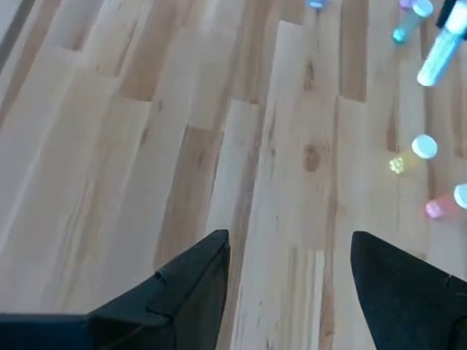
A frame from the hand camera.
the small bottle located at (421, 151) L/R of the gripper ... right
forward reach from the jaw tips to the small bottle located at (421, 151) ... 27.8cm
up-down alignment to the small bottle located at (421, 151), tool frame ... 3.8cm down
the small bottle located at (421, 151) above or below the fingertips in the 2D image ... above
